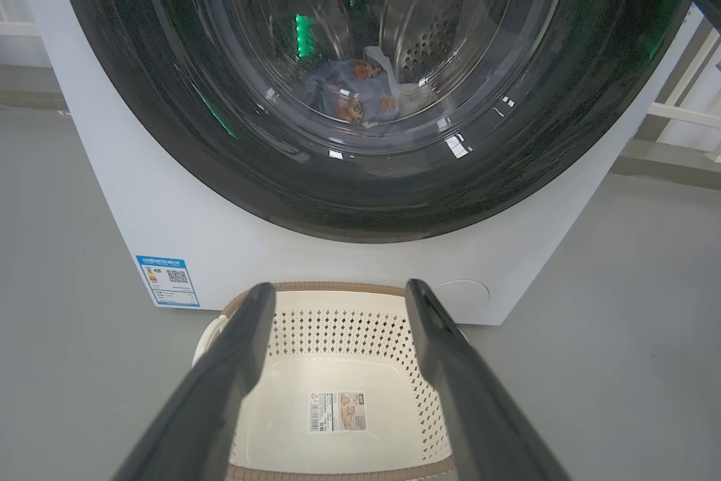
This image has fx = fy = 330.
From end to end, how long is the barcode sticker at column 337, row 408? Roughly is fine.
about 8 centimetres
Can you estimate how far the washing machine at column 352, row 141 is from the barcode sticker at column 337, row 408? Roughly is fine.
about 35 centimetres
